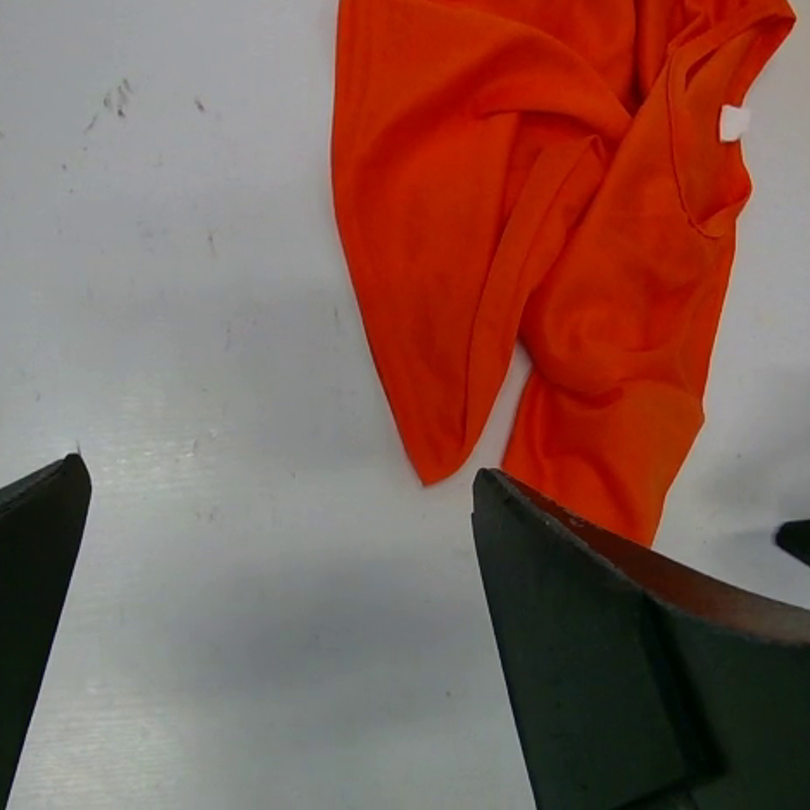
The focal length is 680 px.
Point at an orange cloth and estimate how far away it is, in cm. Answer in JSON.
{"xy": [539, 189], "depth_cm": 38.8}
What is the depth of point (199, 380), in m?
0.384
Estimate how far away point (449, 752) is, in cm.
36.9
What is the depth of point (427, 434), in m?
0.389
